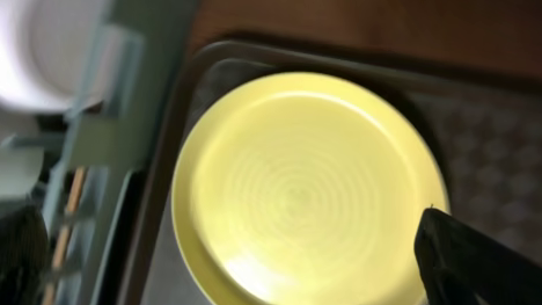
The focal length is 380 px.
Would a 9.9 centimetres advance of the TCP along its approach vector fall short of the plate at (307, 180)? yep
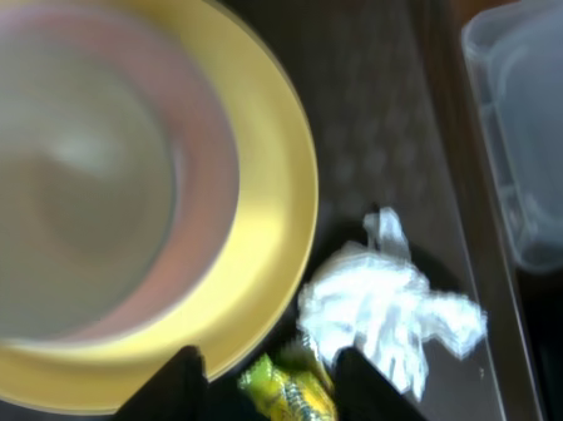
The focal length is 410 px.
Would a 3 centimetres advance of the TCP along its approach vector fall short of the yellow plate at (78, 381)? yep
